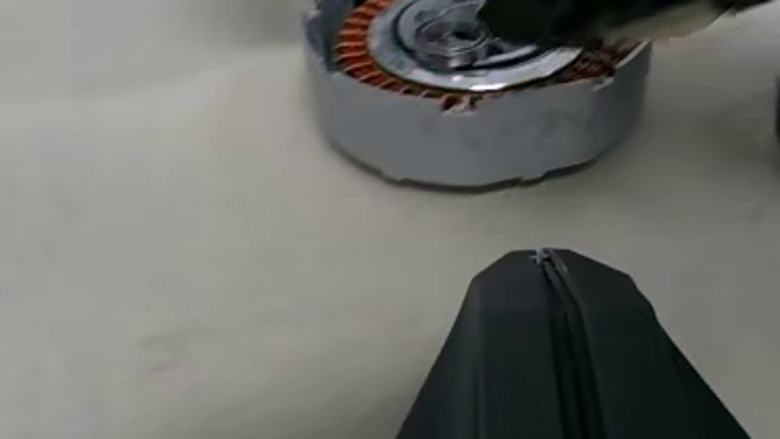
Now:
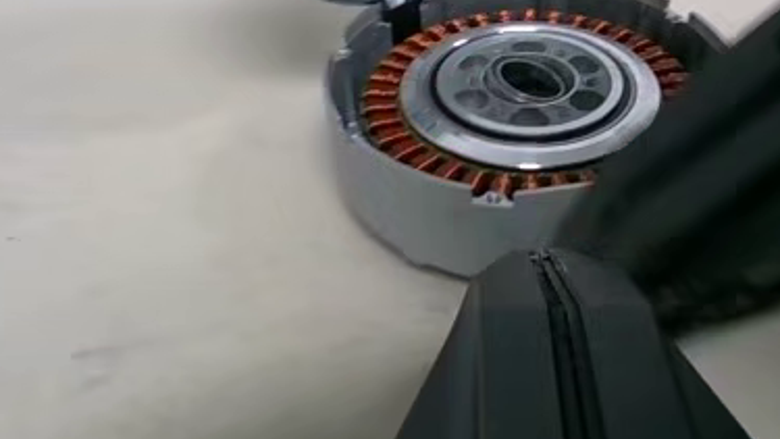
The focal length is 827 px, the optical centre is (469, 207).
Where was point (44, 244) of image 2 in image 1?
[66, 197]
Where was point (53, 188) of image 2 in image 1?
[64, 152]
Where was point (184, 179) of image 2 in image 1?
[181, 136]
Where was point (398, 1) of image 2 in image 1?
out of view
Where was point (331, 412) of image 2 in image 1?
[339, 298]
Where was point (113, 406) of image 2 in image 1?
[152, 312]
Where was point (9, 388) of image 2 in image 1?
[58, 308]
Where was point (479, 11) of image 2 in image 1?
out of view
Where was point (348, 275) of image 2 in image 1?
[338, 196]
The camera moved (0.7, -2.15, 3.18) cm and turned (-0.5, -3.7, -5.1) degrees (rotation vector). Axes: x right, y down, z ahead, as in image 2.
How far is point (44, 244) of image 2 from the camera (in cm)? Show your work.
Match in image 1: (66, 197)
Lens distortion: small
Corrected for the turn = (66, 197) rotated by (0.5, 3.7, 5.1) degrees = (133, 158)
Disparity in x = 133 - 44 = 89 px
Pixels from centre = 133 - 469 = -336 px
Depth = (focal length * move right - pixels from centre * move ahead) / disparity = (827 * 0.7 - (-336) * 3.18) / 89 = (578.9 - (-1068.48)) / 89 = 1647.38 / 89 = 18.5 cm
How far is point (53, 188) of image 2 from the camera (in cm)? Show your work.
Match in image 1: (64, 152)
Lens distortion: small
Corrected for the turn = (64, 152) rotated by (0.5, 3.7, 5.1) degrees = (134, 114)
Disparity in x = 134 - 53 = 81 px
Pixels from centre = 134 - 469 = -335 px
Depth = (focal length * move right - pixels from centre * move ahead) / disparity = (827 * 0.7 - (-335) * 3.18) / 81 = (578.9 - (-1065.3)) / 81 = 1644.2 / 81 = 20.3 cm
